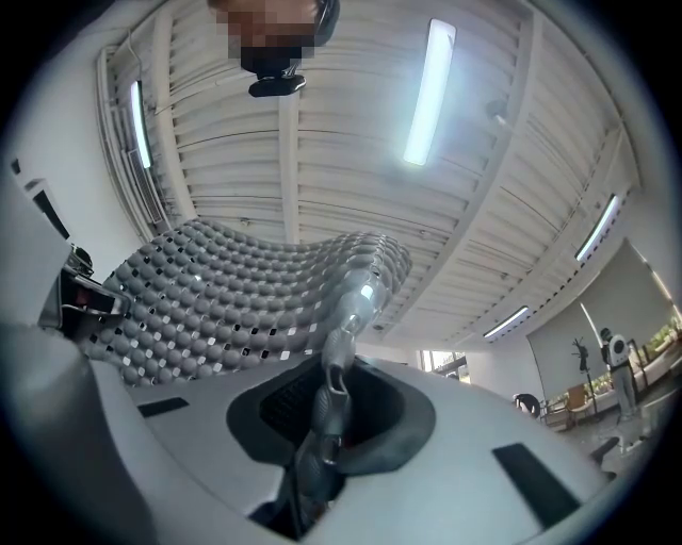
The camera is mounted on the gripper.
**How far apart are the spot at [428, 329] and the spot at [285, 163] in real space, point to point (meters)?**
3.934 m or so.

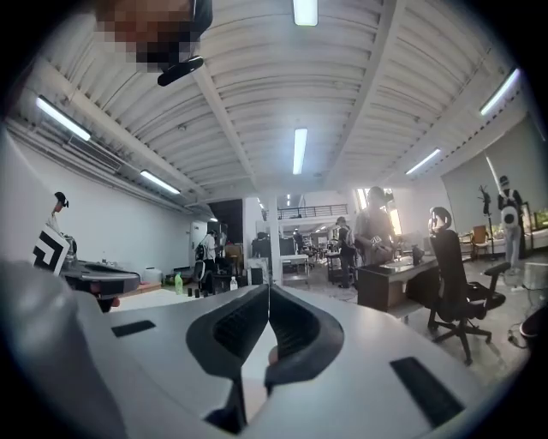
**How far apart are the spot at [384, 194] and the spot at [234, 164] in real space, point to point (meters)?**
2.718 m or so.

